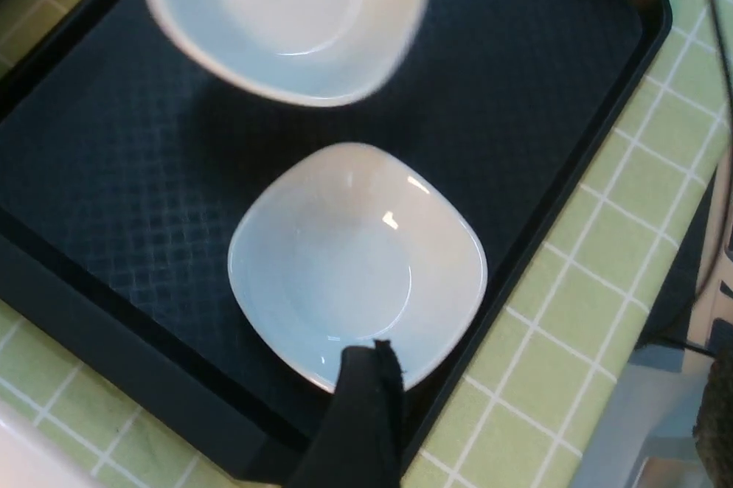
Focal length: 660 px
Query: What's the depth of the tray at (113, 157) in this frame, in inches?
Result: About 15.2 in.
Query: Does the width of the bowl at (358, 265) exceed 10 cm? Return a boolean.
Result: True
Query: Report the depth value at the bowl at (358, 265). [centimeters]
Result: I'd say 37.4 cm.
